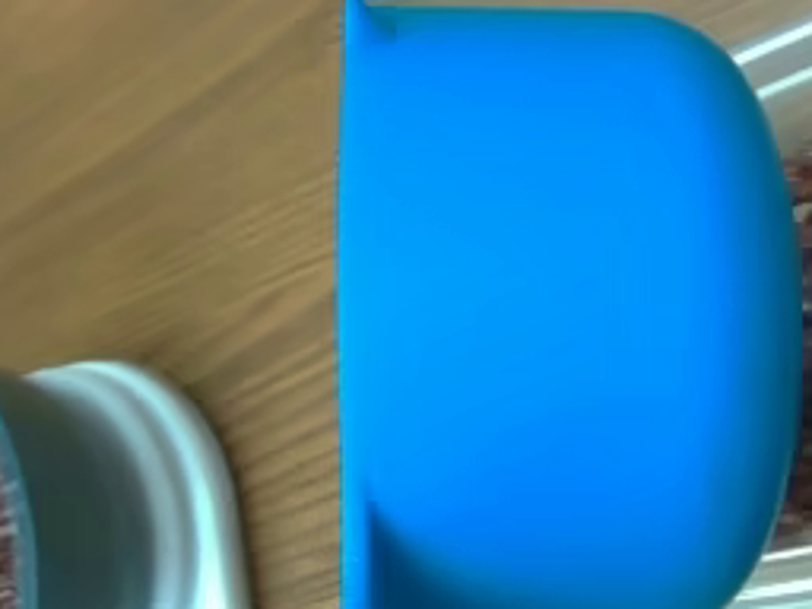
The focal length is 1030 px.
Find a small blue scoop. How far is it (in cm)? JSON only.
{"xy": [569, 236], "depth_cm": 9.5}
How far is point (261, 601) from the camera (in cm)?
39.1
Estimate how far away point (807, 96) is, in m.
0.226
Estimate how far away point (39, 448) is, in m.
0.328
